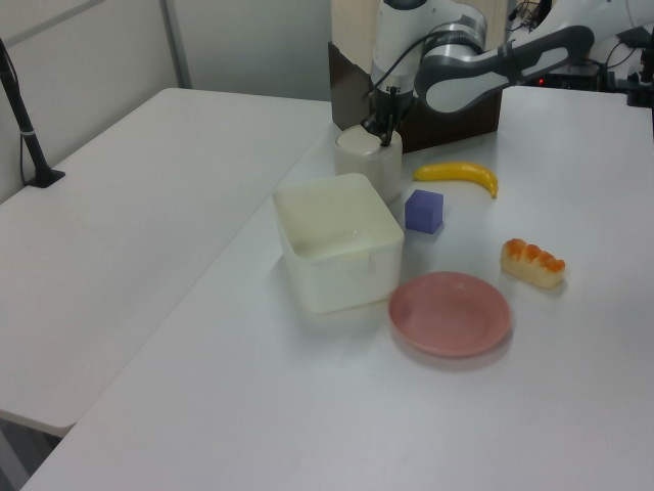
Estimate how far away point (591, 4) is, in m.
0.843
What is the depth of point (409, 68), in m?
1.038
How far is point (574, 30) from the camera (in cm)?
85.3
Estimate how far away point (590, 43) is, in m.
0.868
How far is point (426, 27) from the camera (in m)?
0.972
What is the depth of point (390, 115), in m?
1.167
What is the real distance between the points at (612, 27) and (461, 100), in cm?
22.5
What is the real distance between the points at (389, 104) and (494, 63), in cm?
25.7
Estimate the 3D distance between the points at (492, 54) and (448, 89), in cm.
7.8
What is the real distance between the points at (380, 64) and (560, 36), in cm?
29.9
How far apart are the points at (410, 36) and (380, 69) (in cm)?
9.5
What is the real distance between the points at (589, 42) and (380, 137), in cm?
46.9
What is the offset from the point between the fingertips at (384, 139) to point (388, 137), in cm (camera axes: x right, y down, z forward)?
0.7, -0.2, -1.5
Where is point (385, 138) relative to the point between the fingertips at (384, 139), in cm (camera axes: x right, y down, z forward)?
0.0, 0.1, -2.0
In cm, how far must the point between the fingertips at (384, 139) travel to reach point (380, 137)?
2.2
